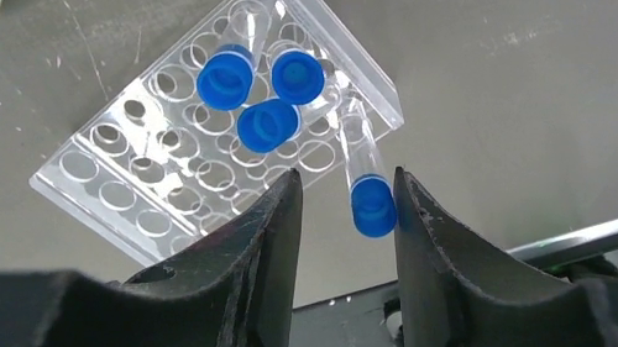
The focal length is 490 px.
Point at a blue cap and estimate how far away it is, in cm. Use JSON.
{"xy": [373, 206], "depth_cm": 13.0}
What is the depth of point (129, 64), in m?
0.207
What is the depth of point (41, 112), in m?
0.217
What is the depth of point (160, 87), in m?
0.211
